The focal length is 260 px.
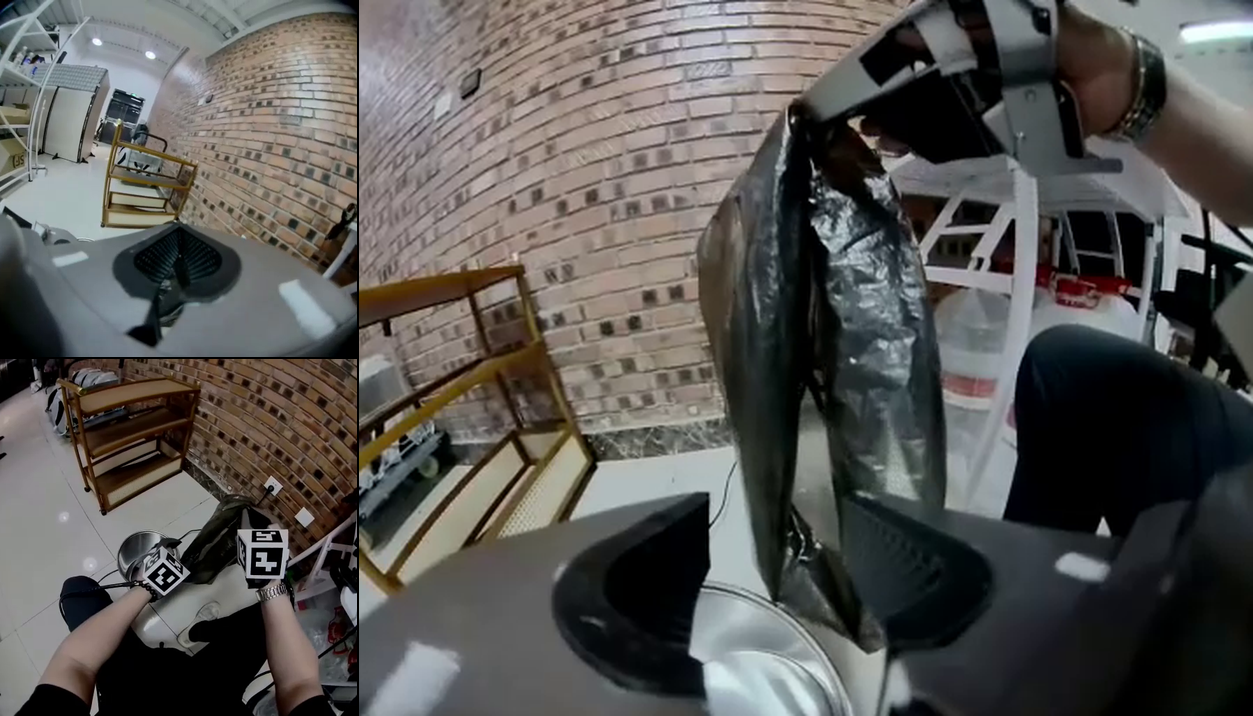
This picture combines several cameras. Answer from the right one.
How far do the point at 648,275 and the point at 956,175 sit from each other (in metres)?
0.779

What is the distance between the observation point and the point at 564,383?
624 millimetres

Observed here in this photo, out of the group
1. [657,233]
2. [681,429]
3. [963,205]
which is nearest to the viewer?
[963,205]

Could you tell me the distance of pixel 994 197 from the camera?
1.591 ft

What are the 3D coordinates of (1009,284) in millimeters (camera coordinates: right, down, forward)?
(300, -109, 340)

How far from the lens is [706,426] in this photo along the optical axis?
77.3 centimetres

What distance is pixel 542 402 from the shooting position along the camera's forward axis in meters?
0.613

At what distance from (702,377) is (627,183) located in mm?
572

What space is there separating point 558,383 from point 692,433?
0.453 metres

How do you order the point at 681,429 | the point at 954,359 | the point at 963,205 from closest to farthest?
the point at 963,205
the point at 954,359
the point at 681,429

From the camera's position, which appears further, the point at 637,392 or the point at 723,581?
the point at 637,392

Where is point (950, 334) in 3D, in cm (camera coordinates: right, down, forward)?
(38.6, -6.2, 66.9)

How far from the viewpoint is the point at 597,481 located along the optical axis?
2.085 ft

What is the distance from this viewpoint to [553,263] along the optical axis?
20.34 inches

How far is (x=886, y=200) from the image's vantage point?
13.6 cm

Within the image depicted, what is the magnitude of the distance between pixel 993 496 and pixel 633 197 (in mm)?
1157

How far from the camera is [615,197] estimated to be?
0.516 m

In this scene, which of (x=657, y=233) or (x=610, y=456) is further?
(x=610, y=456)

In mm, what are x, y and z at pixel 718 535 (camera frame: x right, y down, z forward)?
(-193, 407, 513)

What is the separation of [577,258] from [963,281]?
89.6 centimetres

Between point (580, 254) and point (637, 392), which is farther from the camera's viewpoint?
point (637, 392)

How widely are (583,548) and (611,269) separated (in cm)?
76.2

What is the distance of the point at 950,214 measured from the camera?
51.4cm
